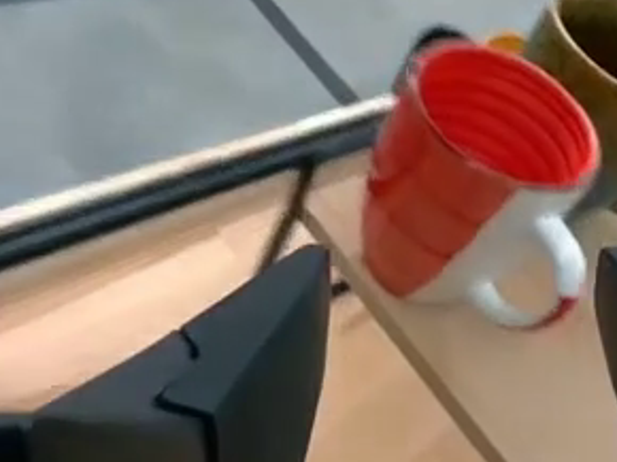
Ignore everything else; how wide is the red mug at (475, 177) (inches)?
3.4 inches

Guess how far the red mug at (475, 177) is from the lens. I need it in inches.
10.1 inches

